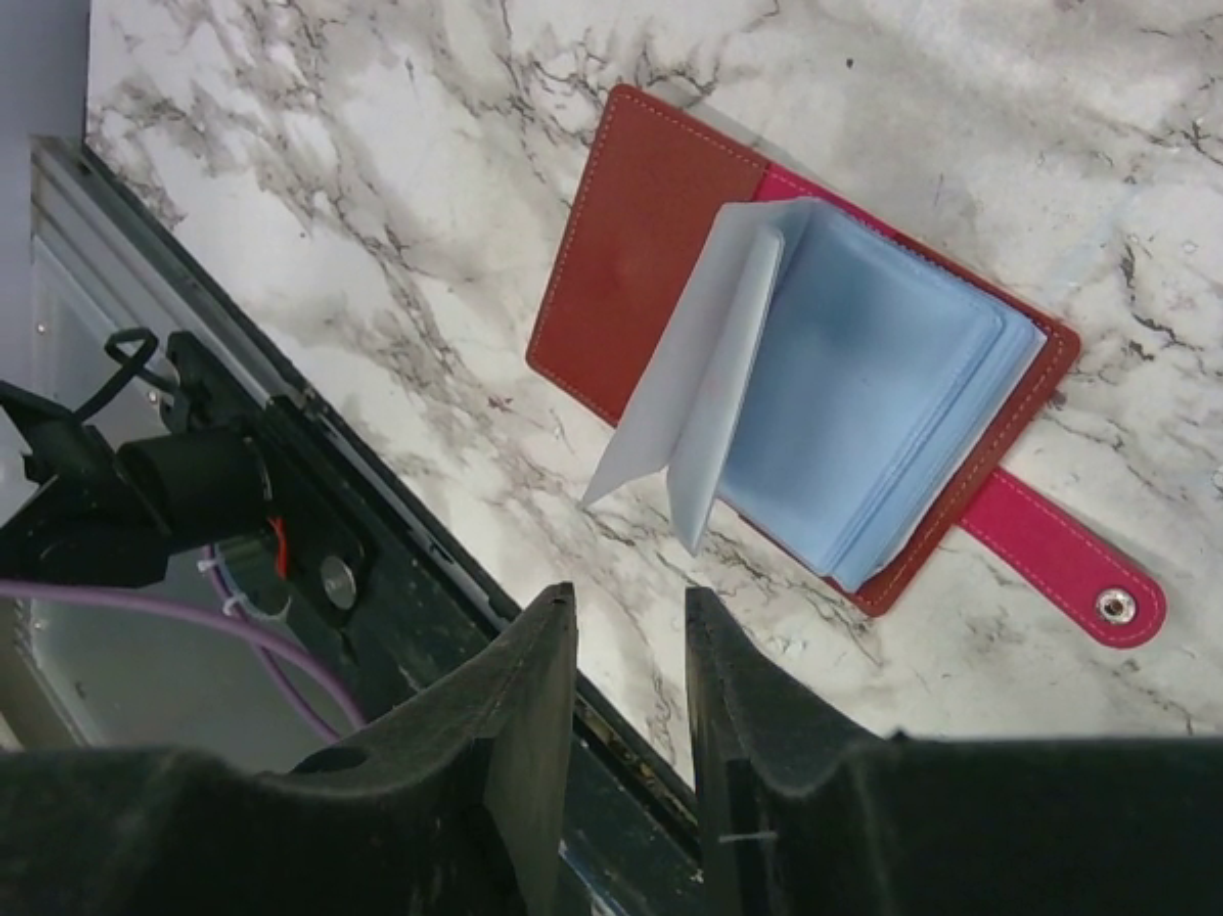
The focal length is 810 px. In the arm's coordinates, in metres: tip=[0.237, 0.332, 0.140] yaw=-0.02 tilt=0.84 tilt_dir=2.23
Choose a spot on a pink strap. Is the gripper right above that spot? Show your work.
Pink strap: at (1089, 577)
Going straight down, the gripper lands at: (863, 482)
Error right in the image ≈ 0.062 m
Error up in the image ≈ -0.019 m
Image right, in the arm's axes = (cos(yaw), sin(yaw)) = (cos(-0.02), sin(-0.02)) = (1.000, -0.020)
Image up, in the arm's axes = (-sin(yaw), cos(yaw)) = (0.020, 1.000)
Move = error right × image right + error up × image up = 0.062 × (1.000, -0.020) + (-0.019) × (0.020, 1.000) = (0.062, -0.020) m
New position = tip + move = (0.237, 0.332) + (0.062, -0.020) = (0.299, 0.312) m
Length of the move = √(0.062² + (-0.020)²) = 0.065 m
Lined up (within 0.02 m)? 0.065 ≥ 0.02, so no
